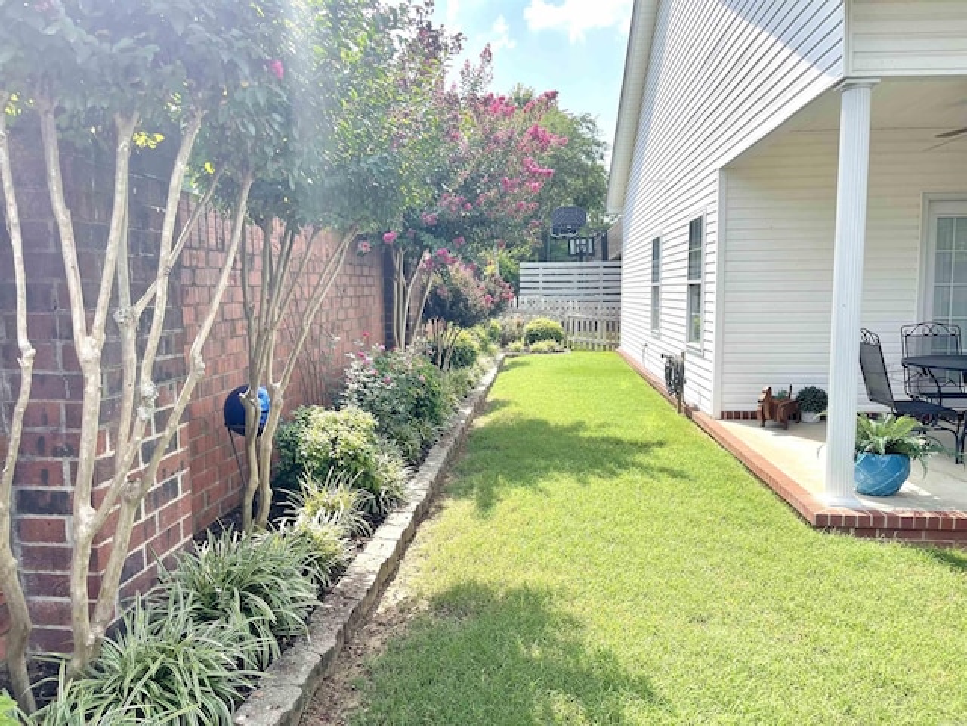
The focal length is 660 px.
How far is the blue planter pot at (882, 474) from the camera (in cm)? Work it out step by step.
Opposite edges: (854, 474), (909, 474)
Actual span ≈ 35.9 cm
Apparent span = 909 - 854 = 55 px
Distance from the camera = focal length * actual span / apparent span = 660 * 35.9 / 55 = 430.8 cm
